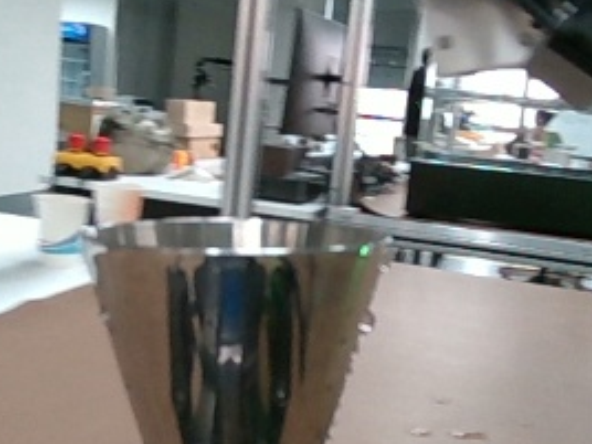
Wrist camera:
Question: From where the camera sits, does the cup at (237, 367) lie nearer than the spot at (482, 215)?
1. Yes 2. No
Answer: 1

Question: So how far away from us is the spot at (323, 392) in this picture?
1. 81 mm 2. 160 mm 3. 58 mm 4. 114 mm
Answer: 4

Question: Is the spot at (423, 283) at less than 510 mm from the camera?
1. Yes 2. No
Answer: 2

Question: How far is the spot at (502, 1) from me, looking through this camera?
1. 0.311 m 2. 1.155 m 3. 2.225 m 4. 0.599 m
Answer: 1

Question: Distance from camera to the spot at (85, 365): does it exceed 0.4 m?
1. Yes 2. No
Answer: 1

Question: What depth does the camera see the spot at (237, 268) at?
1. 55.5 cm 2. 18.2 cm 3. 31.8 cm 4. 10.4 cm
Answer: 4

